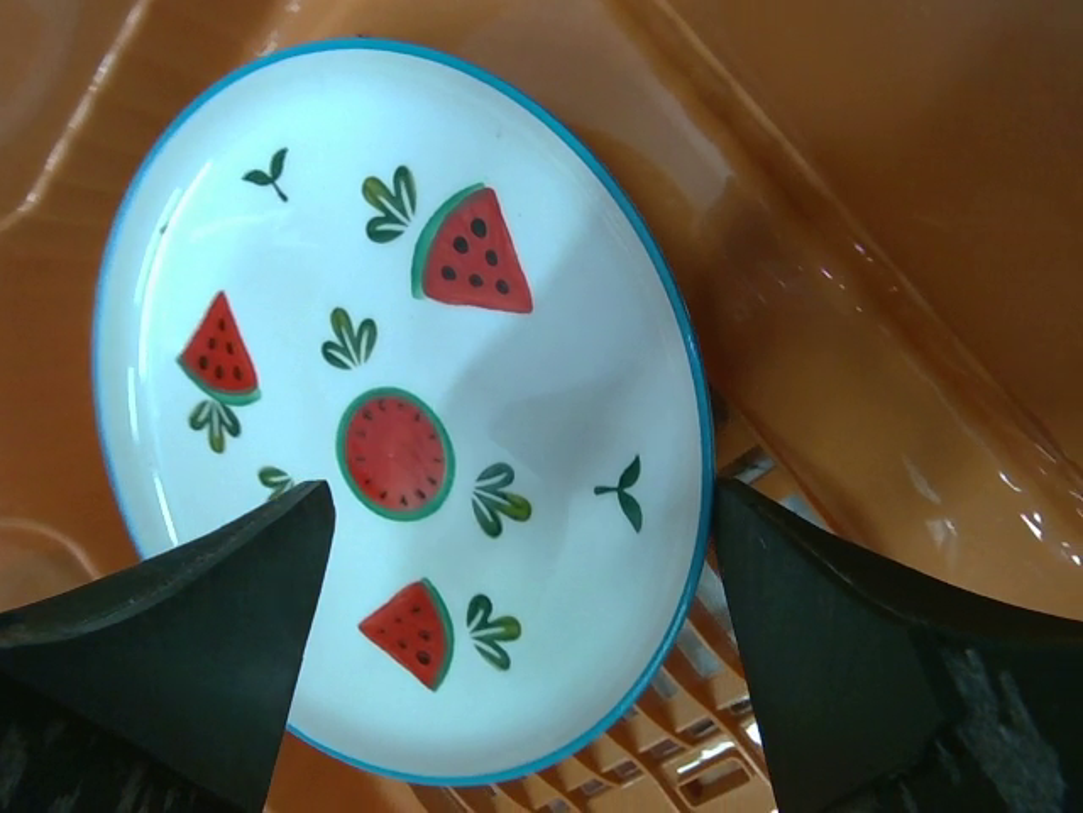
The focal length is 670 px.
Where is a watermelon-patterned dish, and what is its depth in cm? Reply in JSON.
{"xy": [381, 287], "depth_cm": 18.2}
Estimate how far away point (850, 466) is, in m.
0.177
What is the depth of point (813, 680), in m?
0.094
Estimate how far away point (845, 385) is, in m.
0.173
